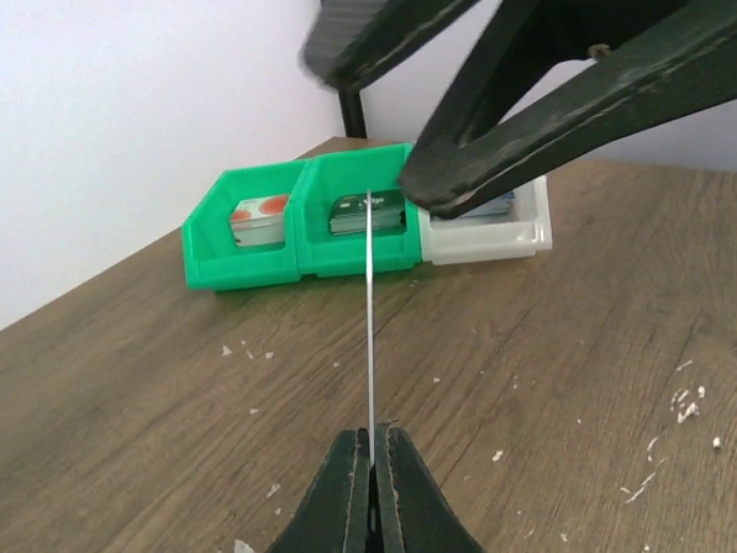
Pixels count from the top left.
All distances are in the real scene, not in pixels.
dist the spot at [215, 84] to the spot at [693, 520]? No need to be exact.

around 713 mm

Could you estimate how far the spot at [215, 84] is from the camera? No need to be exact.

around 691 mm

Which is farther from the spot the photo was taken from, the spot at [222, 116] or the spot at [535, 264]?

the spot at [222, 116]

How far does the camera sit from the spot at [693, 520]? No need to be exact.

around 255 mm

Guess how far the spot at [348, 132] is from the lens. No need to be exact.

around 924 mm

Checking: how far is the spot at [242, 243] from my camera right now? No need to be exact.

around 597 mm

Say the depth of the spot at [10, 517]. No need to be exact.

around 333 mm

